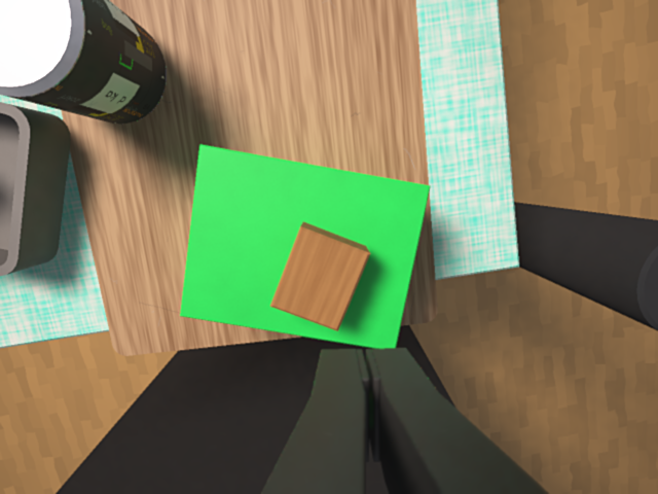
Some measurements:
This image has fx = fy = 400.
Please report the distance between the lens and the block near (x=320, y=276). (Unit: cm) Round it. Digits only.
21
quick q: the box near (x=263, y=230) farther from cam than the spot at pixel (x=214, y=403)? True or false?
false
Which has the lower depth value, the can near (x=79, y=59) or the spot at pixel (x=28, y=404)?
can near (x=79, y=59)
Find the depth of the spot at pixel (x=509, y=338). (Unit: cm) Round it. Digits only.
123
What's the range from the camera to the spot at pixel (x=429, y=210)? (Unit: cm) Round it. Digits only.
32
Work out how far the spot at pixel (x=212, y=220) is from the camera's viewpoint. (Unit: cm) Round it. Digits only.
23
